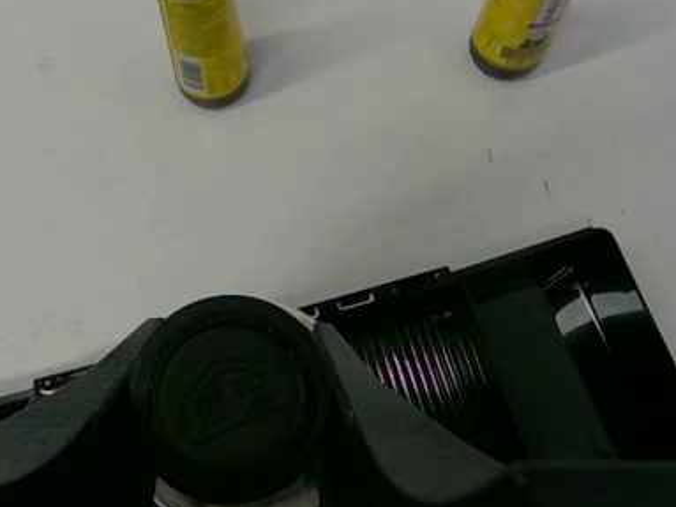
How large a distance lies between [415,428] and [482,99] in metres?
0.35

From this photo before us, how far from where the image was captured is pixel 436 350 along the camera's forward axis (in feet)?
1.13

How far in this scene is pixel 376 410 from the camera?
0.10 metres

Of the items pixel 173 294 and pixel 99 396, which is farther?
pixel 173 294

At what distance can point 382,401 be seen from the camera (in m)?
0.10

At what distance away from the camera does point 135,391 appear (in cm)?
10.5

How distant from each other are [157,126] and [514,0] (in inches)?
8.16

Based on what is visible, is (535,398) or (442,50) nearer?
(535,398)

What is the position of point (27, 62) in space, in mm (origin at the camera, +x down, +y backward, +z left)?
(-119, -411, 193)

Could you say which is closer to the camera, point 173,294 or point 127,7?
point 173,294

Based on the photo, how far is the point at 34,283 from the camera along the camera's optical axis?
0.37 meters

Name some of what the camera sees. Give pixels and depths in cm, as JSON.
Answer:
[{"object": "ridged black tray", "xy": [622, 336], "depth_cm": 35.3}]

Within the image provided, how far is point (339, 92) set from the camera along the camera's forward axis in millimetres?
413

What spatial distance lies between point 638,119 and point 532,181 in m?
0.07

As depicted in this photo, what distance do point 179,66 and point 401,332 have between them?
7.39 inches

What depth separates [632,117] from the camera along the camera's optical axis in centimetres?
41.6

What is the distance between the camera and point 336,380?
4.28 inches

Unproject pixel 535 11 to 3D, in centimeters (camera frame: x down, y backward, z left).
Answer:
(-12.3, -36.2, -10.0)
